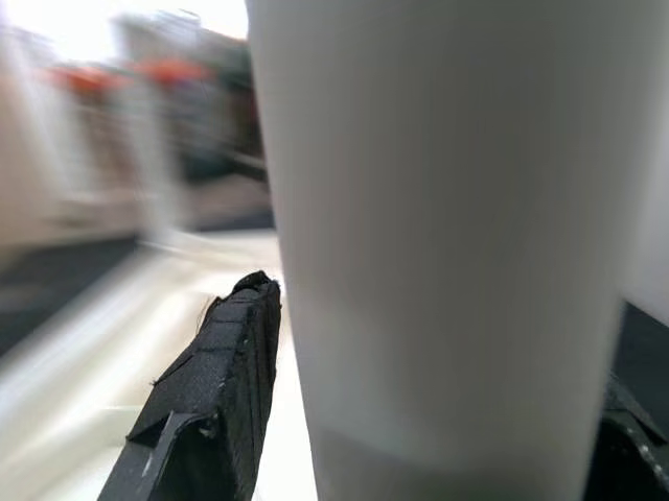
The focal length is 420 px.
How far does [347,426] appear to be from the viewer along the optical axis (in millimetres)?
64

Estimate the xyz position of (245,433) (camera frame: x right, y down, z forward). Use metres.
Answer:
(-0.015, 0.030, 0.068)

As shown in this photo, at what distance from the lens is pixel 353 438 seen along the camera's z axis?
6.4 cm

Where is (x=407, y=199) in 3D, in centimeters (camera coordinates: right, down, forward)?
(0.9, -0.6, 5.1)

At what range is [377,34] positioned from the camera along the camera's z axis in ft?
0.15

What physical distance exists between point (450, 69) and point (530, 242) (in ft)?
0.07

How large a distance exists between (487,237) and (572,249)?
0.01m

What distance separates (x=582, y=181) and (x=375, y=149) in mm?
25

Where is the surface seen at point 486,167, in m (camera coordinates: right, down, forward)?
(0.017, -0.009, 0.048)

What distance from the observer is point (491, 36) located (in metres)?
0.04

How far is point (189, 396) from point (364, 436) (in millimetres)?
26

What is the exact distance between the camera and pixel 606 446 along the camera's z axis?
0.200 ft

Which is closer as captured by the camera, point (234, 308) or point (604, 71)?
point (604, 71)

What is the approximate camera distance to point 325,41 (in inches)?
1.95

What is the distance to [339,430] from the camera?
65 mm

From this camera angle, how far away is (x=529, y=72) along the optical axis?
0.04 m

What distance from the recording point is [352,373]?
2.38 inches

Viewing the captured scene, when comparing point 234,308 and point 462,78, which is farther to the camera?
point 234,308

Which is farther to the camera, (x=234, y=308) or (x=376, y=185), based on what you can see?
(x=234, y=308)
